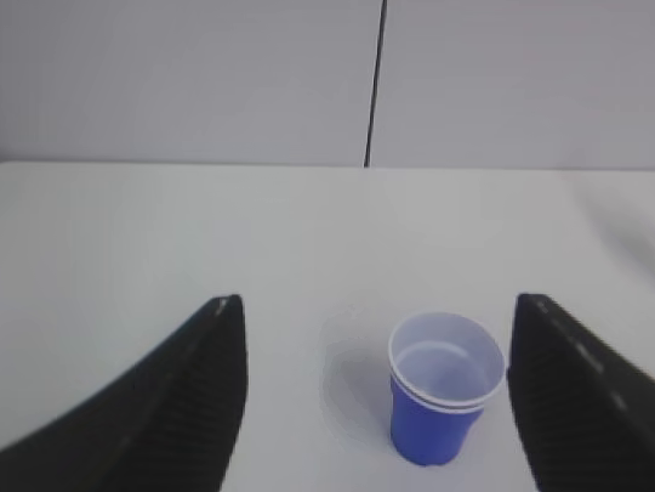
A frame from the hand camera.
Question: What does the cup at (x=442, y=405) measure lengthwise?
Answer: 9.4 cm

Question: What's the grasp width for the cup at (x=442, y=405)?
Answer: 6.3 cm

